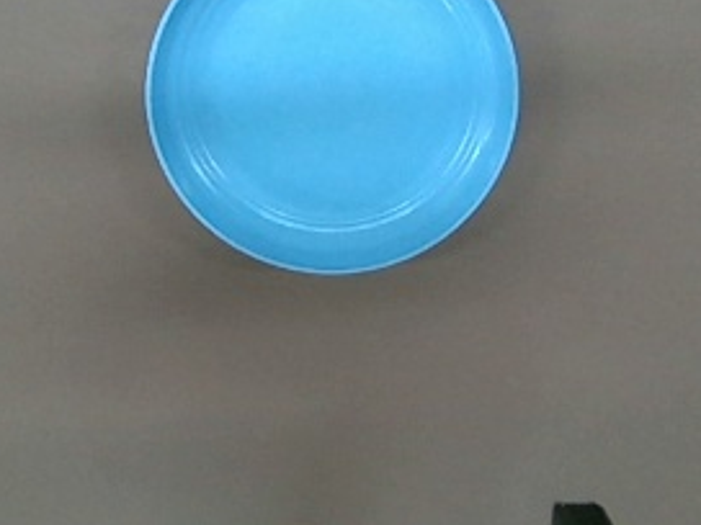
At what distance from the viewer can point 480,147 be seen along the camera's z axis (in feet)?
1.78

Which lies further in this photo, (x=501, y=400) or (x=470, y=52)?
(x=501, y=400)

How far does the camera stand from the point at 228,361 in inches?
23.83

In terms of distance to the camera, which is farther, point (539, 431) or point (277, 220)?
point (539, 431)

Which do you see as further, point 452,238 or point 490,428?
point 490,428

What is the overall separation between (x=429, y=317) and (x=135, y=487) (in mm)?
213

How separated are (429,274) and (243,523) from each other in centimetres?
20.3

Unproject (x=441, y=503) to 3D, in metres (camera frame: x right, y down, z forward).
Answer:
(0.057, 0.149, 0.648)

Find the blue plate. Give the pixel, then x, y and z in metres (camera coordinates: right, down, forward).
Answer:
(336, 93), at (-0.008, -0.093, 0.539)

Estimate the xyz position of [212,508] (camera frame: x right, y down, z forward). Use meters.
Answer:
(-0.087, 0.152, 0.644)

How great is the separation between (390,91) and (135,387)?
23.7 centimetres

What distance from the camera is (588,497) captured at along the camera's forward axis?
0.65 m

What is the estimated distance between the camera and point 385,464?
0.64 metres

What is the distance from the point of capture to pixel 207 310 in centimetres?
59.2

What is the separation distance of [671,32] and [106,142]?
1.040 ft

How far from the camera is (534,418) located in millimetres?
626

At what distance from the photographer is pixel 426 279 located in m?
0.59

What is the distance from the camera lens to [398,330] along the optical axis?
601 mm
